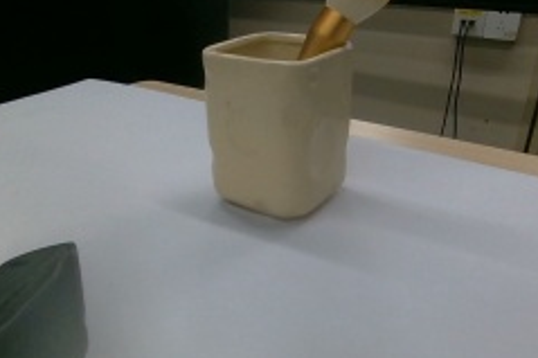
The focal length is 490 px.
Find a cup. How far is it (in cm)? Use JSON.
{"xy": [278, 97], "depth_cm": 29.0}
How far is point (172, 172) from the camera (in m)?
0.411
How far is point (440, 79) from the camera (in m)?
1.446
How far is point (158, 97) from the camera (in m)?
0.599
